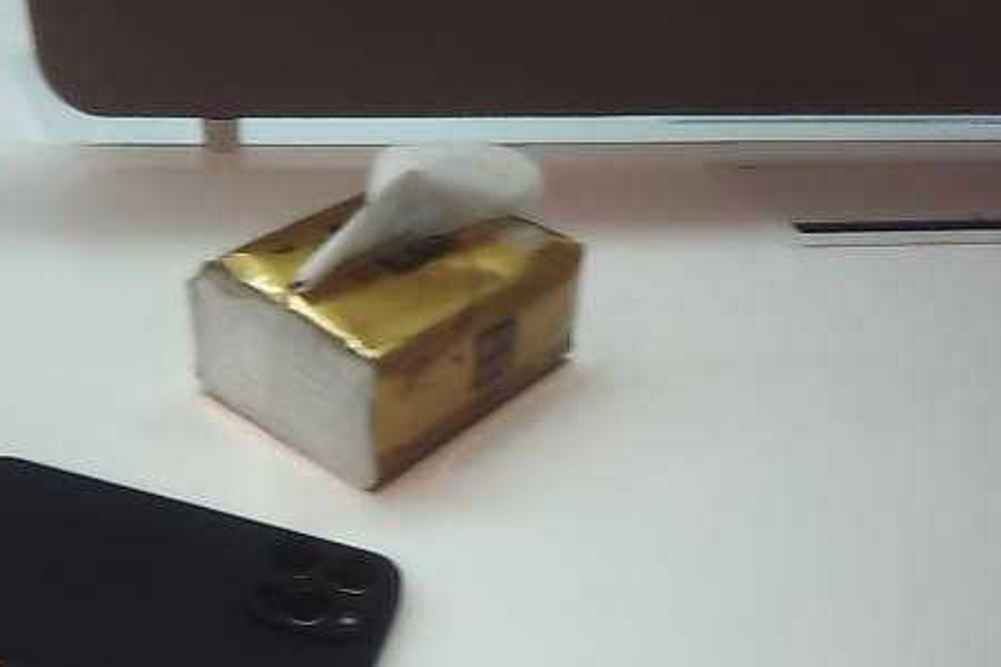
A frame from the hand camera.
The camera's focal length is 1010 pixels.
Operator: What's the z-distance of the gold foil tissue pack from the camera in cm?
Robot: 35.2
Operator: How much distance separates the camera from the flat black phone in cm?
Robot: 31.6
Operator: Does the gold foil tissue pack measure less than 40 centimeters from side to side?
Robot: yes
